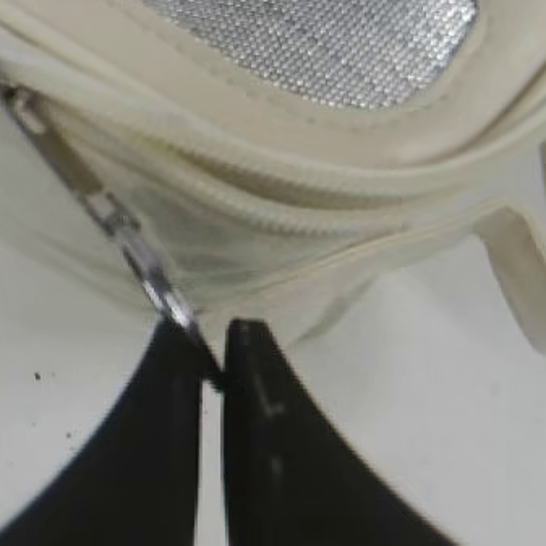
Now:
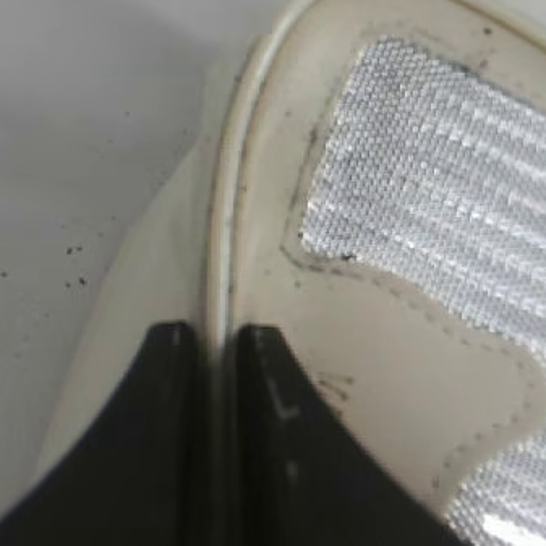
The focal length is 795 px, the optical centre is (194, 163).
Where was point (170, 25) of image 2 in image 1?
out of view
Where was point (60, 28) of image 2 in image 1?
out of view
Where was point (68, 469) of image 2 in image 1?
on the gripper
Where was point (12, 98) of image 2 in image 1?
out of view
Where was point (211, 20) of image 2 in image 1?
out of view
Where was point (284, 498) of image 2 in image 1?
on the gripper
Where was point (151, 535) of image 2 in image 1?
on the gripper
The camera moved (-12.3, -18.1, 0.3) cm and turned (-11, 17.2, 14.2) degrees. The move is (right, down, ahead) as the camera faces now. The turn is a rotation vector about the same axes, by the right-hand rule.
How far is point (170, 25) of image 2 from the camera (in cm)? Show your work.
Same point in image 1: out of view, so can't triangulate
Estimated depth ≈ 29.8 cm
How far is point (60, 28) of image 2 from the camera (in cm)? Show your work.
Same point in image 1: out of view, so can't triangulate
Estimated depth ≈ 28.8 cm
